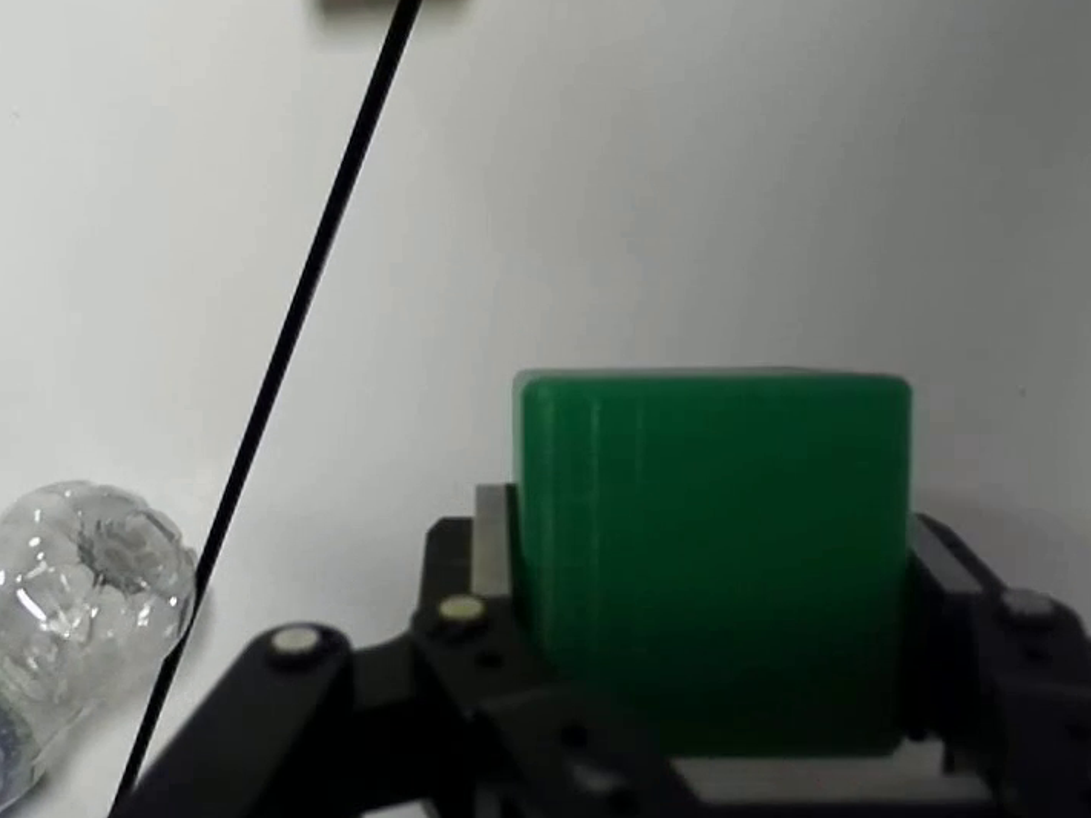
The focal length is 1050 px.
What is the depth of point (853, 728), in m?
0.140
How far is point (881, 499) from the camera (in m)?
0.137
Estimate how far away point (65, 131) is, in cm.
37.1
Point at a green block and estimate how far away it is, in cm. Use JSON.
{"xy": [709, 481], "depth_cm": 13.7}
